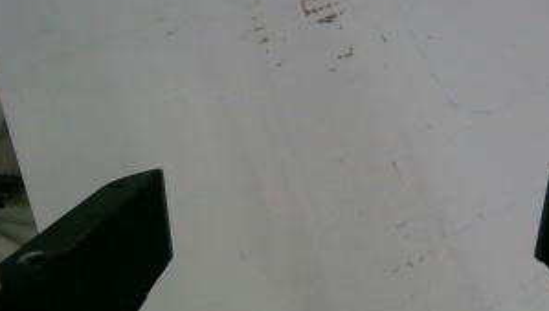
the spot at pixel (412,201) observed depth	27.9 centimetres.
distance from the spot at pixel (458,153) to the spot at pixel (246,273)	17.7 centimetres.
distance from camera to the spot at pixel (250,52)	30.4 centimetres.
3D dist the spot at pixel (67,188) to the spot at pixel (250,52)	15.6 centimetres.
